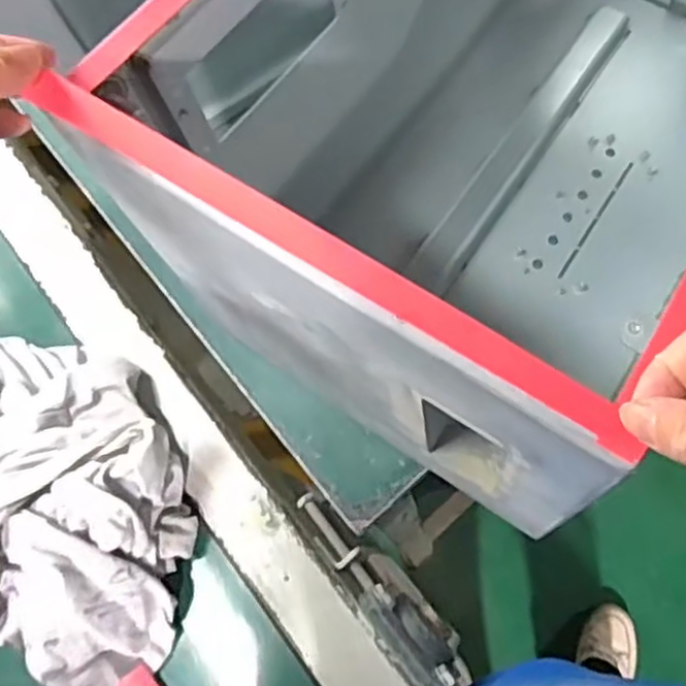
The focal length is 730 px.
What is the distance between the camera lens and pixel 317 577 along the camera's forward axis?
1.823 feet

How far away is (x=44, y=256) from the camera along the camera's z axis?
26.71 inches

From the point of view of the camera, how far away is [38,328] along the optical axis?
2.161ft

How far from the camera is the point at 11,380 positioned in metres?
0.617

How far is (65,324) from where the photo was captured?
65.6 cm

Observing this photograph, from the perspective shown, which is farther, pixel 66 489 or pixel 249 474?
pixel 249 474

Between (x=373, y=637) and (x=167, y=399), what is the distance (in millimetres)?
238

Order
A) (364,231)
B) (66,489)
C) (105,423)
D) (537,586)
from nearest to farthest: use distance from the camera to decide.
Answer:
(66,489) → (105,423) → (364,231) → (537,586)

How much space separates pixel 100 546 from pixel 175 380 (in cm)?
14.0

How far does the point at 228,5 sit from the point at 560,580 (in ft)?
3.370

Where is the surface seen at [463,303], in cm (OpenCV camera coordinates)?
(10.3, -3.4, 60.4)

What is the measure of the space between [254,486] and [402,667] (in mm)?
166

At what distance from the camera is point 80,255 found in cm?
67.2

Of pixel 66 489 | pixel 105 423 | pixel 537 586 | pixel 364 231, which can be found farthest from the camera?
pixel 537 586

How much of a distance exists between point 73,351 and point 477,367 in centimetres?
45.0

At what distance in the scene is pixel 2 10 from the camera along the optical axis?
503 millimetres

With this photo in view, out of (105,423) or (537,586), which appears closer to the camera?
(105,423)

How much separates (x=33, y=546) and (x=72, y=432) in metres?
0.080

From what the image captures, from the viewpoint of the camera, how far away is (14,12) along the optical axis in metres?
0.510

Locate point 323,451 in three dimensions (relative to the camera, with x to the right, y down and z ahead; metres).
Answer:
(-0.011, 0.082, 0.600)

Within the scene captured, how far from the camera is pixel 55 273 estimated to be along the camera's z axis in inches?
26.47

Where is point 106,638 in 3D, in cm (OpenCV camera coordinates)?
(-15.0, 19.1, 54.6)
